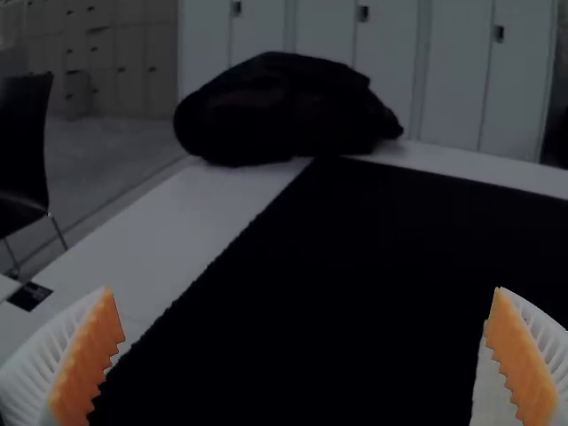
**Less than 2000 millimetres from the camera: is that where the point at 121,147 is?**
no

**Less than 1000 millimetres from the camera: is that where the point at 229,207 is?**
yes

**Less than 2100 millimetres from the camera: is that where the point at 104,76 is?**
no

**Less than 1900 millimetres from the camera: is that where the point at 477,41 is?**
no

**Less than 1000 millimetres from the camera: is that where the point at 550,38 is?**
no

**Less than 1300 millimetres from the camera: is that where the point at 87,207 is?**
no

